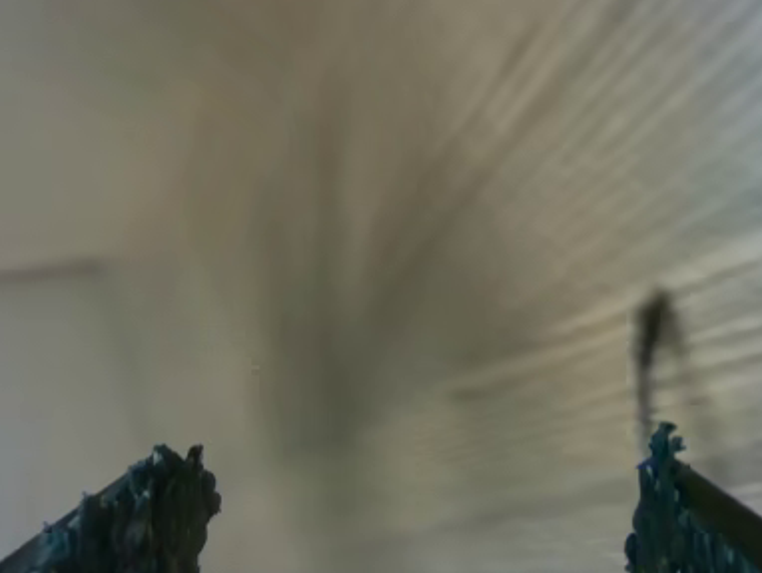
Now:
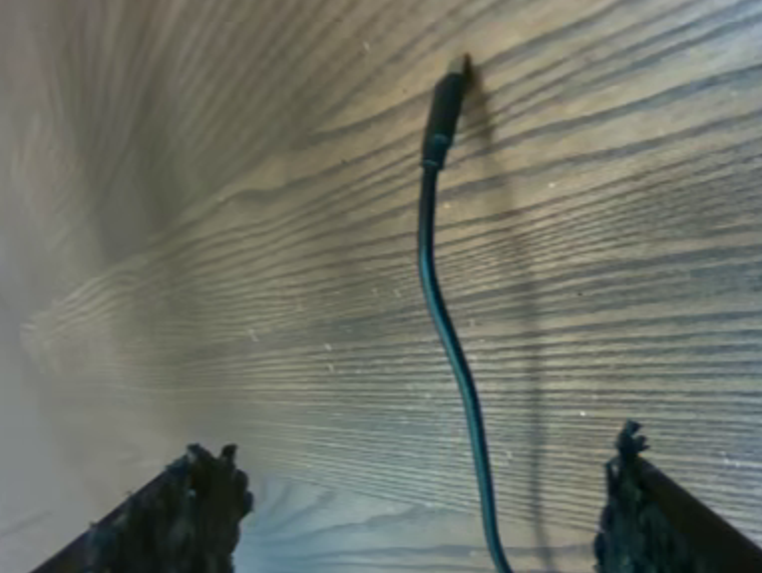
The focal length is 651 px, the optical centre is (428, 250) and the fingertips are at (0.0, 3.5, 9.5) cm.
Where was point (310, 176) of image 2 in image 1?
[523, 374]
